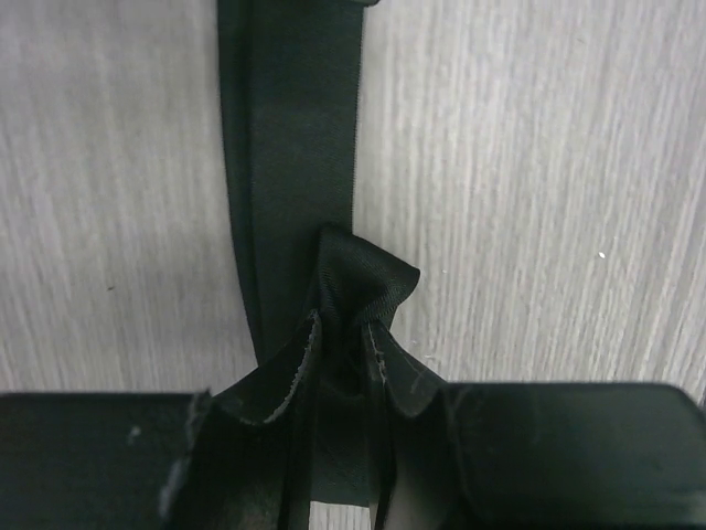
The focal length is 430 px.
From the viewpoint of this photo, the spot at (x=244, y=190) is 0.14 m away.
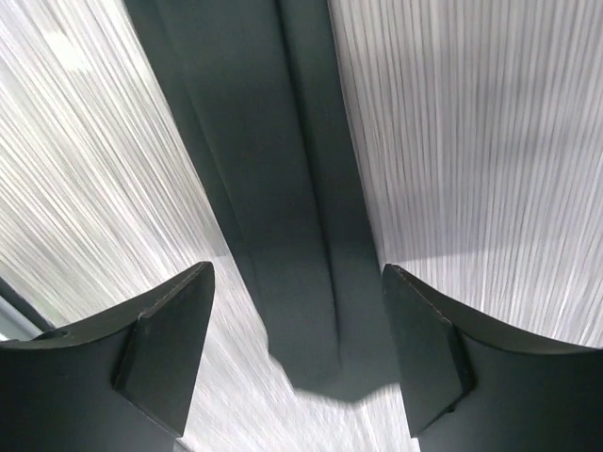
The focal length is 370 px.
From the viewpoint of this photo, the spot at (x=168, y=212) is 0.15 m away.
